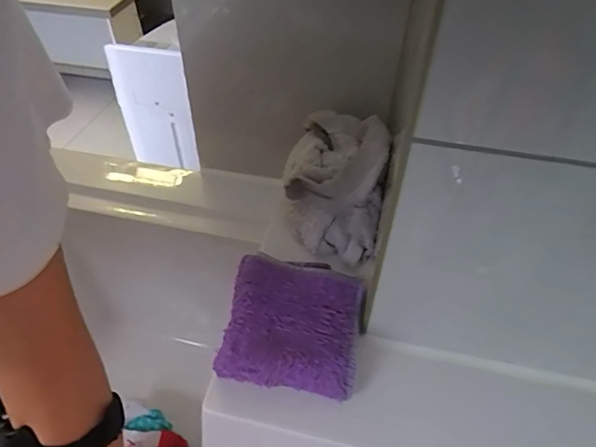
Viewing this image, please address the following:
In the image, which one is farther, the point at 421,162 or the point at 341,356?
the point at 421,162

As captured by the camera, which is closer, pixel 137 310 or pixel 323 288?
pixel 323 288

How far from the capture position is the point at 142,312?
0.629 metres

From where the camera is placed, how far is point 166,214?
510mm

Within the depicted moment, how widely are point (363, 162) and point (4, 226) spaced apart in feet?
0.812

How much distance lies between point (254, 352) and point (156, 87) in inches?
26.81

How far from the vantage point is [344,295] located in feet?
1.146

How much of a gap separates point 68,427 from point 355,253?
24.7 cm

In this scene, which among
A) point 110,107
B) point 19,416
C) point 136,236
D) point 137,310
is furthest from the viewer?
point 110,107

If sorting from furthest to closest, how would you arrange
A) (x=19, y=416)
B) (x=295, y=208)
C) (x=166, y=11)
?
(x=166, y=11)
(x=295, y=208)
(x=19, y=416)

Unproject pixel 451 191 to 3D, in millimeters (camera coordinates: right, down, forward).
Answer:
(164, -34, 483)

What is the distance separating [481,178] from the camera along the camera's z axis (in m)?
0.433

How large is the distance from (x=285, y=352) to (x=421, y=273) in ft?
0.872

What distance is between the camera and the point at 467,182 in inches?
17.95

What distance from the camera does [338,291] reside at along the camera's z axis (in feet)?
1.149

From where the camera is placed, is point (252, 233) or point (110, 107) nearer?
point (252, 233)

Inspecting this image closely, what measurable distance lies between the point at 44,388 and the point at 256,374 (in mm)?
133

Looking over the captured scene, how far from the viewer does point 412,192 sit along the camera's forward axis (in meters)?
0.530

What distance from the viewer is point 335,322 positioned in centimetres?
33.0

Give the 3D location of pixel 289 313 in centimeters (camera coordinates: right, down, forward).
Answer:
(-0.6, 6.6, 33.1)

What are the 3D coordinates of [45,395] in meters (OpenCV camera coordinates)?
(-0.160, 0.109, 0.286)

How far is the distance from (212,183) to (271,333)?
0.273 meters

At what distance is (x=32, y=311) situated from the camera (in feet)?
0.876
